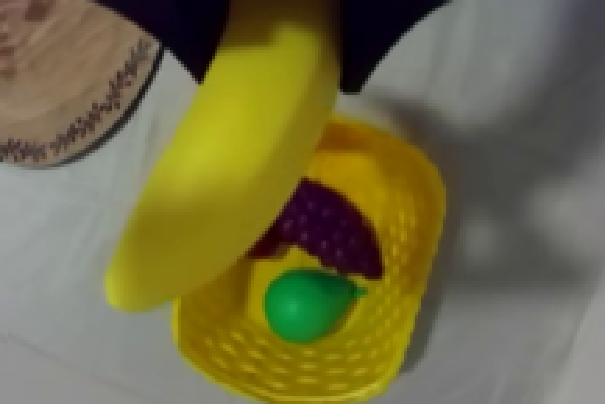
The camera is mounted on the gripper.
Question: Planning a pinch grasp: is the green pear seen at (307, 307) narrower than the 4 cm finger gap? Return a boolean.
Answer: false

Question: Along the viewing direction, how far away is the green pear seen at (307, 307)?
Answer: 41 cm

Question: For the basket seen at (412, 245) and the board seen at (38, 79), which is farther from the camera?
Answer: the board

